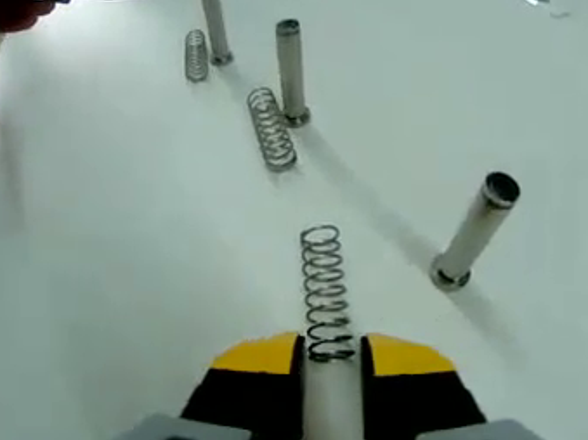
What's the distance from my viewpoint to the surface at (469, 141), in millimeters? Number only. 177
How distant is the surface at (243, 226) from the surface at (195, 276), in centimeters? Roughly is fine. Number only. 3
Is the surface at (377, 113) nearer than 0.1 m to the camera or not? no
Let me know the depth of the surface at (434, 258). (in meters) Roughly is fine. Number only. 0.14
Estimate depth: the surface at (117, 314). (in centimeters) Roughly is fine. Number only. 14
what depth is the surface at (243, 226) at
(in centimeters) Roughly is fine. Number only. 16
